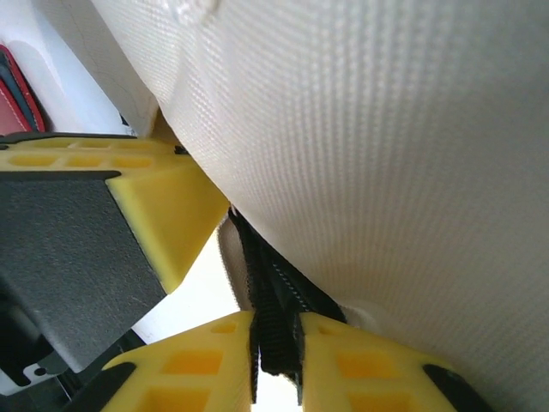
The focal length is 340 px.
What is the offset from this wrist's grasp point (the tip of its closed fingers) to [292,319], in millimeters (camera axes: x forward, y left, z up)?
(0, -4, 2)

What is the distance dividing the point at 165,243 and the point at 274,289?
0.03 m

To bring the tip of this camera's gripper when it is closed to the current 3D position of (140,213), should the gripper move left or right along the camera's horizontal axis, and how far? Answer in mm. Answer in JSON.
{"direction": "left", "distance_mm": 32}

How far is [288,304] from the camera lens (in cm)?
9.5

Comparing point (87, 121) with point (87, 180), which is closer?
point (87, 180)

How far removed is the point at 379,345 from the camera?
0.233ft

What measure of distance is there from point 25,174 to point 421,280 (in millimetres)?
84

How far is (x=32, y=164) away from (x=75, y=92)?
0.417ft

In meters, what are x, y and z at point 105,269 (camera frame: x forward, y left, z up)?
(0.079, 0.039, -0.015)

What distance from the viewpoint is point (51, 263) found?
0.244 feet

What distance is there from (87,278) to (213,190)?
0.127 feet

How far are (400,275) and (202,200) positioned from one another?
5.5cm

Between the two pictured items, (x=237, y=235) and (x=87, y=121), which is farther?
(x=87, y=121)

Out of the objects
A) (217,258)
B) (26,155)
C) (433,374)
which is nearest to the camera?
(433,374)

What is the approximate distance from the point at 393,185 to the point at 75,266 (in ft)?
0.23

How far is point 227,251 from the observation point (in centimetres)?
11.1

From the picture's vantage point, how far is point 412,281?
0.06 m

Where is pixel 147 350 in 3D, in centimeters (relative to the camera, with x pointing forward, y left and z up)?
(6.8, 2.5, -3.0)

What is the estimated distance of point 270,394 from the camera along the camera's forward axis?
0.20 m

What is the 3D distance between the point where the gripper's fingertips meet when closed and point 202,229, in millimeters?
34

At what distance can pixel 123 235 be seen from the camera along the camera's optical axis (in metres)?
0.08

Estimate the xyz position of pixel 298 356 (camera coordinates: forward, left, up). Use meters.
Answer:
(0.090, -0.007, -0.041)

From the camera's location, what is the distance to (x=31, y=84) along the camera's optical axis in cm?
23.9

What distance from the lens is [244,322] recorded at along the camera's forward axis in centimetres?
8.2

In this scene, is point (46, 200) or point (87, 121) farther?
point (87, 121)

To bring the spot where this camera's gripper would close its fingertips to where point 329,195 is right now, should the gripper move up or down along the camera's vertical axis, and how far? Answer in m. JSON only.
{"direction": "up", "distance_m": 0.036}

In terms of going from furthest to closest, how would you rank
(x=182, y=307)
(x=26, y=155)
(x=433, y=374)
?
(x=182, y=307)
(x=26, y=155)
(x=433, y=374)
